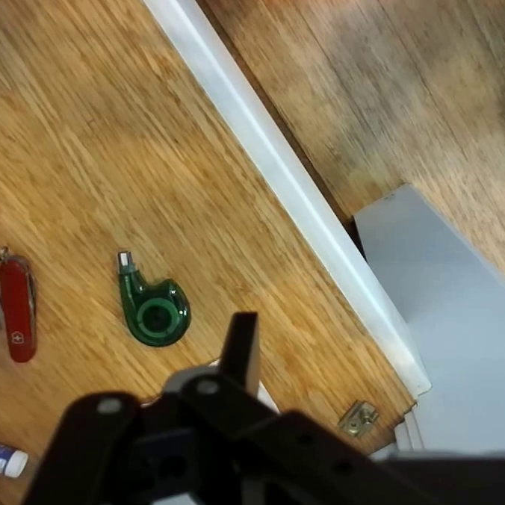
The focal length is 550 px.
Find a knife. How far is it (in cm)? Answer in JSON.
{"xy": [18, 311], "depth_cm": 43.5}
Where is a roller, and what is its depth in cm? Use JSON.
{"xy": [157, 317], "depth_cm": 43.4}
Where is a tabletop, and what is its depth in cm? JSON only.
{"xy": [84, 180], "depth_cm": 41.6}
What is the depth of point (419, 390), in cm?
48.2
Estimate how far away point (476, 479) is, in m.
0.09
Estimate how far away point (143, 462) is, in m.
0.11
